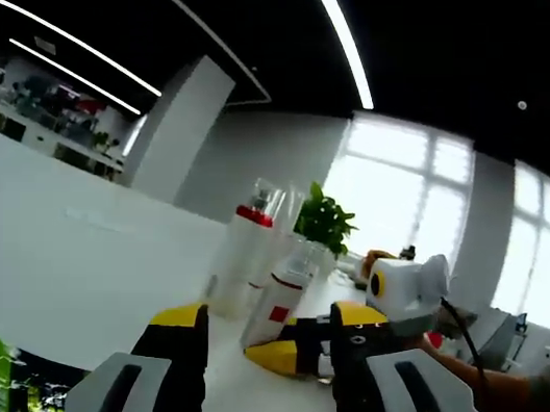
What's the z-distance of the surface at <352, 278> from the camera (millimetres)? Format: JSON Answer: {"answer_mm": 1177}
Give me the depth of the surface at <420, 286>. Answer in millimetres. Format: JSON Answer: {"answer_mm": 152}
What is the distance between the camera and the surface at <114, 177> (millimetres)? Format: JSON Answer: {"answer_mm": 2279}
